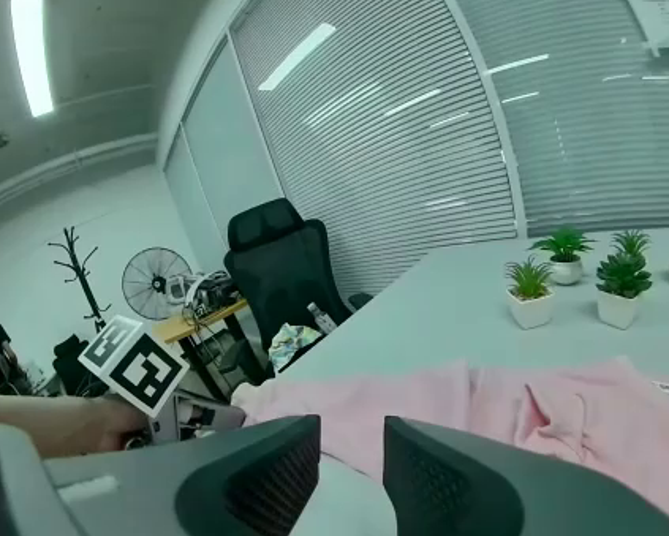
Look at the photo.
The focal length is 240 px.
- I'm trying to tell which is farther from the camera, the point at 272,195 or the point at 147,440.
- the point at 272,195
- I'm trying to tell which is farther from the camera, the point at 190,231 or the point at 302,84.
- the point at 190,231
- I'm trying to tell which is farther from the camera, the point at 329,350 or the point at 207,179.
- the point at 207,179
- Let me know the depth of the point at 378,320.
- 45.6 cm
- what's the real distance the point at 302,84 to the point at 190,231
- 240.5 cm
